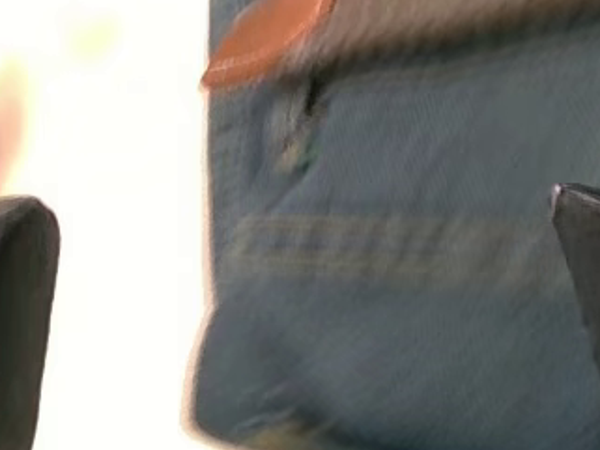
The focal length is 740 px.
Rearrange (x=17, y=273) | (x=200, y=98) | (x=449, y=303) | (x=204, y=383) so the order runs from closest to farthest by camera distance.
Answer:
(x=17, y=273) < (x=449, y=303) < (x=204, y=383) < (x=200, y=98)

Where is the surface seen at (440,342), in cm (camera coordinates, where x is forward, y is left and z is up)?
(14.1, -2.6, -2.2)

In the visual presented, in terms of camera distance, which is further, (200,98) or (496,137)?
(200,98)

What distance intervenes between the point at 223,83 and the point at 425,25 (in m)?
0.065

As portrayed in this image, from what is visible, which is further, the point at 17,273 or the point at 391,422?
the point at 391,422

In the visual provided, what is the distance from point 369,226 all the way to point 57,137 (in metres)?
0.196

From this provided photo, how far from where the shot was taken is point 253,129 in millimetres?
198

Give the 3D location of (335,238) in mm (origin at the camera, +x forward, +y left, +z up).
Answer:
(165, -8, -3)

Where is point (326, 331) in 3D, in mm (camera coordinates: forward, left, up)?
(159, -5, -22)

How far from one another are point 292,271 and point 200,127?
88 millimetres

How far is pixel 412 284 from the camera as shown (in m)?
0.149

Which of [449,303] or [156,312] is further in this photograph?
[156,312]

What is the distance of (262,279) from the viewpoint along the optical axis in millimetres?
178

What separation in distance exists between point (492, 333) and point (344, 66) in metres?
0.075

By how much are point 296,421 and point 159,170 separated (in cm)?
11.5

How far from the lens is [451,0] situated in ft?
0.520

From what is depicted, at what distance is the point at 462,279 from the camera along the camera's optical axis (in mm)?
142

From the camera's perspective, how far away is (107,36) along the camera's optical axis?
0.309 metres

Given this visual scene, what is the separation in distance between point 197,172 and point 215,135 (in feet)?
0.081

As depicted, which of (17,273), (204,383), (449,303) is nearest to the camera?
(17,273)

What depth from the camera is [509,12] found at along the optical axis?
150 mm

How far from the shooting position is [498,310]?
0.443ft

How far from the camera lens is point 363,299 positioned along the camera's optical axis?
155mm
